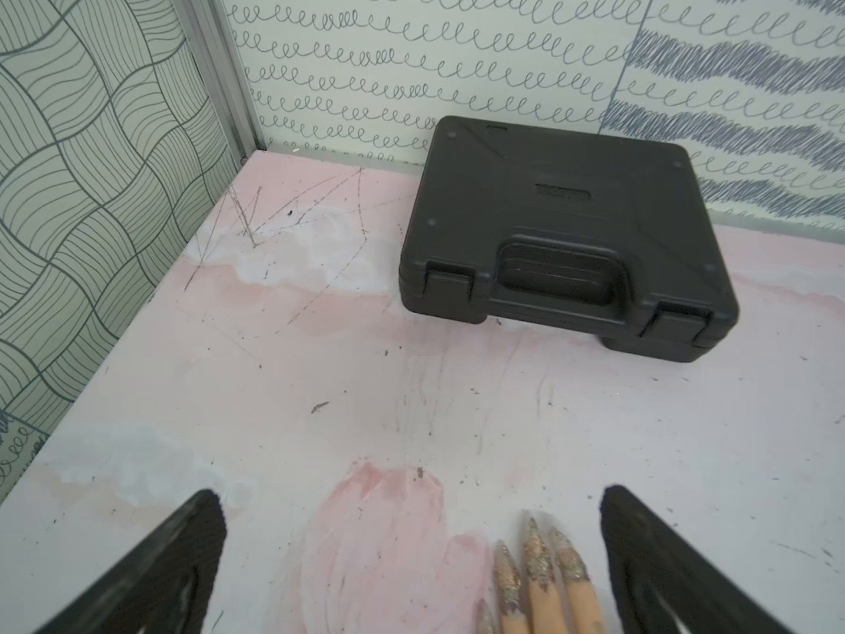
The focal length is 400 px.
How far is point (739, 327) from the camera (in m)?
0.321
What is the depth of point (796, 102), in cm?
33.0
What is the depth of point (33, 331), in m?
0.290
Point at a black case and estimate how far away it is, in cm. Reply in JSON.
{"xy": [562, 231], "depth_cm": 29.4}
